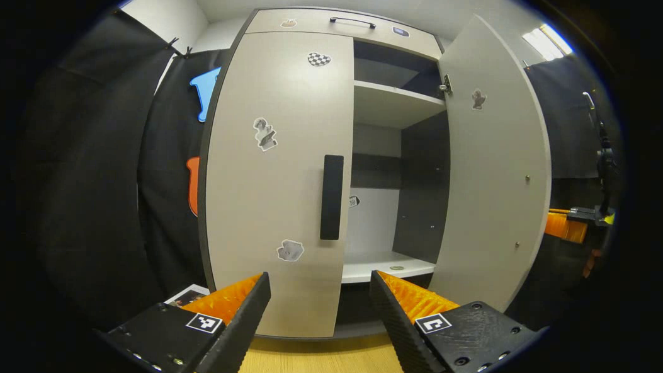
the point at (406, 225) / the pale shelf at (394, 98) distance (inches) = 16.7
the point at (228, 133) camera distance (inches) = 11.5
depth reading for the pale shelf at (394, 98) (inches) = 15.3
